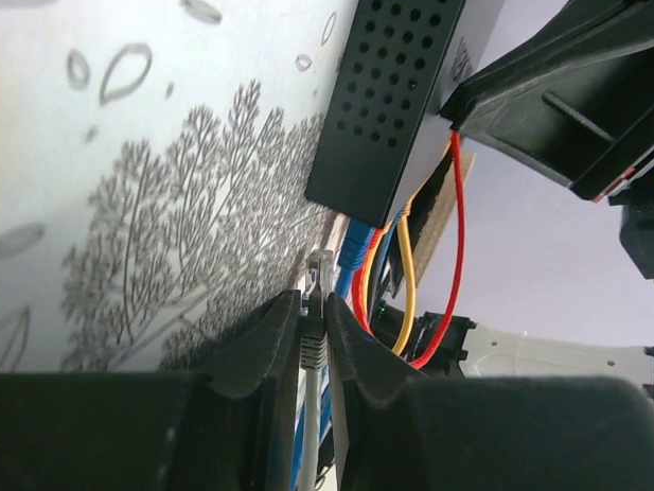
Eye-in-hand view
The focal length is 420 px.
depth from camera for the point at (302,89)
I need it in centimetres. Roughly 9.4 centimetres.
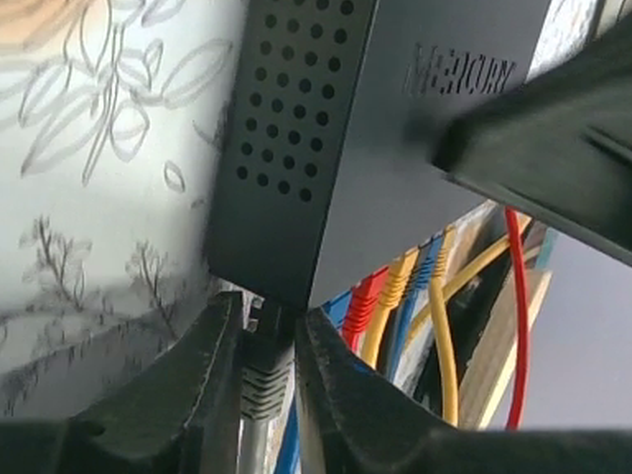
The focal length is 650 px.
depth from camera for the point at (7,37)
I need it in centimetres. Roughly 8.0 centimetres.
